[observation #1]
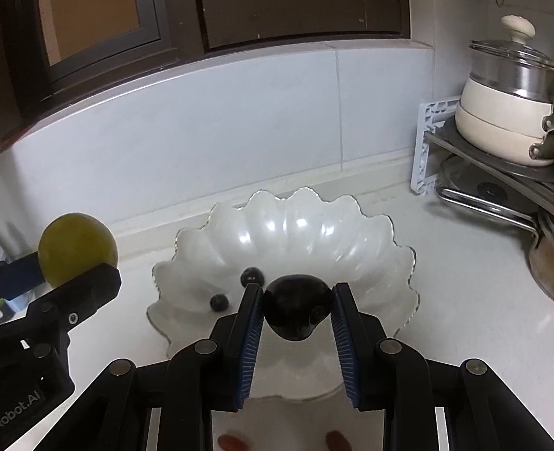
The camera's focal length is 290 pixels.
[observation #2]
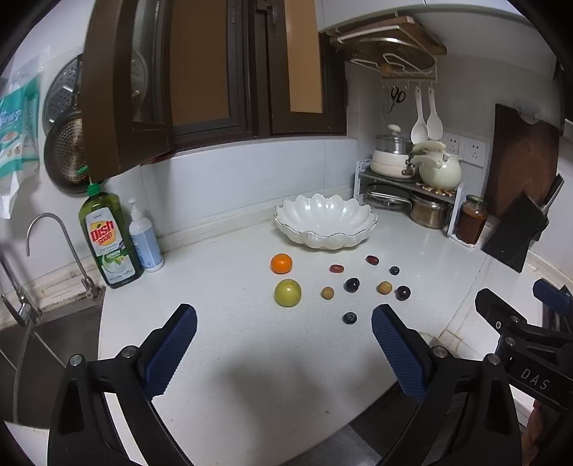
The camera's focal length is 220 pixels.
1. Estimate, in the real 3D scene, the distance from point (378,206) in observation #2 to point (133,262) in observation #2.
84.4 cm
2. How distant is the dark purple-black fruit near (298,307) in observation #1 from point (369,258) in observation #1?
24.5 cm
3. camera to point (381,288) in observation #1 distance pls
30.0 cm
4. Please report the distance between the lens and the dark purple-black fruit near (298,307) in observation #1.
11.1 cm
